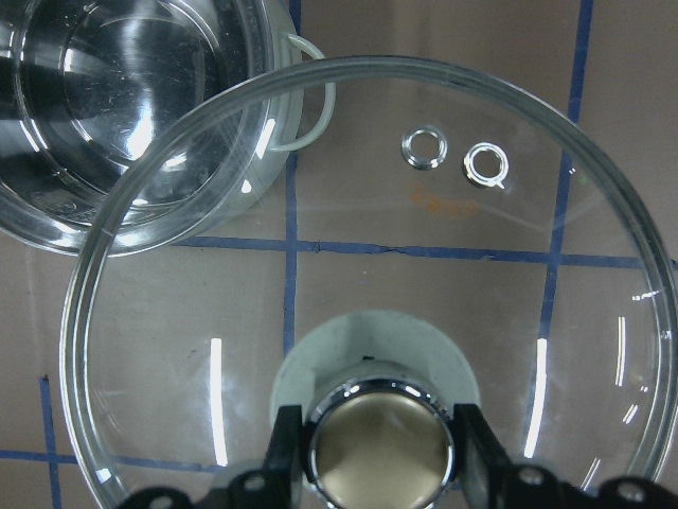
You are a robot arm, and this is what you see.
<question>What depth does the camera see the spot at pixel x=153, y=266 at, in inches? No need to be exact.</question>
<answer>Roughly 18 inches.</answer>
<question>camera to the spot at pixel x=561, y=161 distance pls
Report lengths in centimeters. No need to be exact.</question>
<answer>Estimated at 42 centimeters.</answer>
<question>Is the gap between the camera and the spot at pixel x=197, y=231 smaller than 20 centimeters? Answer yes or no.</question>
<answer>no</answer>
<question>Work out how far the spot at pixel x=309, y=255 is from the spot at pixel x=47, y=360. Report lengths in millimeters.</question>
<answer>My estimate is 283 millimeters.</answer>
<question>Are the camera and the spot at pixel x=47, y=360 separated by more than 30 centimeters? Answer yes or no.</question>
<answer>yes</answer>
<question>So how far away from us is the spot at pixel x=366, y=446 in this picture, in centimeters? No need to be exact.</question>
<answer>It's roughly 14 centimeters from the lens.</answer>
